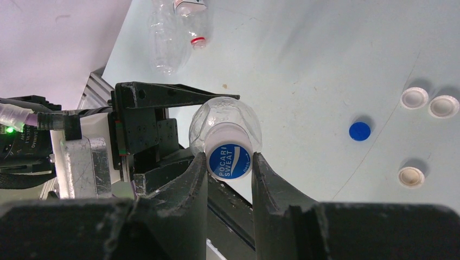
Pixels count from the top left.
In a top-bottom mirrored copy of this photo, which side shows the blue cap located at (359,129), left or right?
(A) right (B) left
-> A
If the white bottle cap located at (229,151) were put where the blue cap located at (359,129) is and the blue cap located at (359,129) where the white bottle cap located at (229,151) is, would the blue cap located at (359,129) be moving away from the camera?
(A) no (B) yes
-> A
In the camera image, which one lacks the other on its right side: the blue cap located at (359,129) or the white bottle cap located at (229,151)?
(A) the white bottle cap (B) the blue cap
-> B
